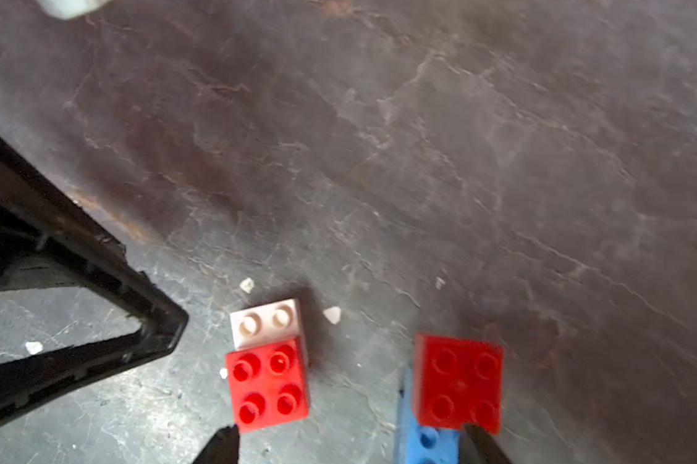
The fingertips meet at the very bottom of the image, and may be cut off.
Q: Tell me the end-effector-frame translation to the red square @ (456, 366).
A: Right 42 millimetres, down 31 millimetres and forward 58 millimetres.
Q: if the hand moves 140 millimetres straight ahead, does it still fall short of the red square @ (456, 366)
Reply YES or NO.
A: NO.
